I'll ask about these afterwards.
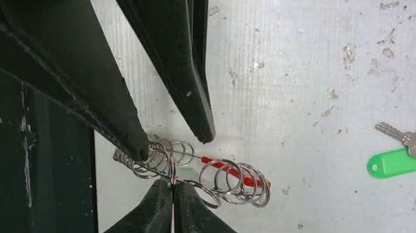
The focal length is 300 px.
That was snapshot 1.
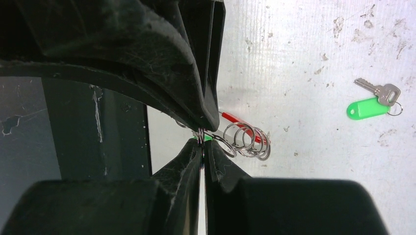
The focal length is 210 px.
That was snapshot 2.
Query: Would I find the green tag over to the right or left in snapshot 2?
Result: right
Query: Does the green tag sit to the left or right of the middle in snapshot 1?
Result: right
